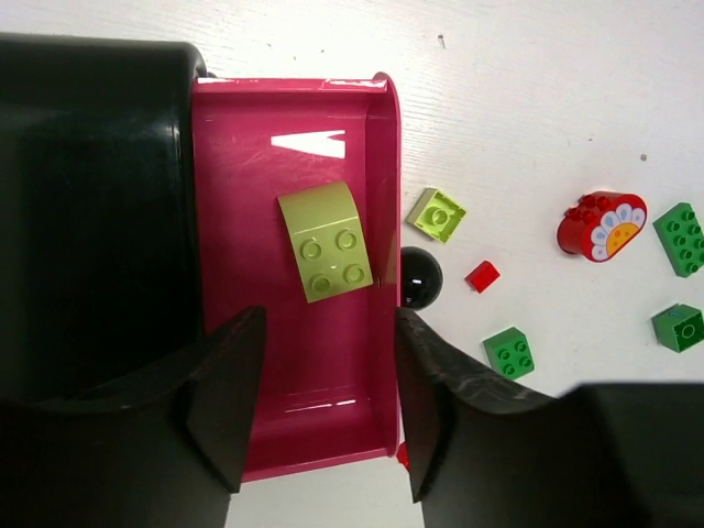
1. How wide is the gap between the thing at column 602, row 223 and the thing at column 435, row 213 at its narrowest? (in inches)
3.6
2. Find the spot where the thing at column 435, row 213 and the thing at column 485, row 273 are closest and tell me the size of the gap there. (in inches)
1.6
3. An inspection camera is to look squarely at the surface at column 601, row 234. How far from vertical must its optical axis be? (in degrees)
1
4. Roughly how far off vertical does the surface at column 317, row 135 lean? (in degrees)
86
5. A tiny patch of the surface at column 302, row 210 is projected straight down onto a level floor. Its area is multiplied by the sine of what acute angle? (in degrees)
49
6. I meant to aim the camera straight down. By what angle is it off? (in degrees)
17
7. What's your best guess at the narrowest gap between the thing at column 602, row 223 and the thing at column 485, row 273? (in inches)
2.4
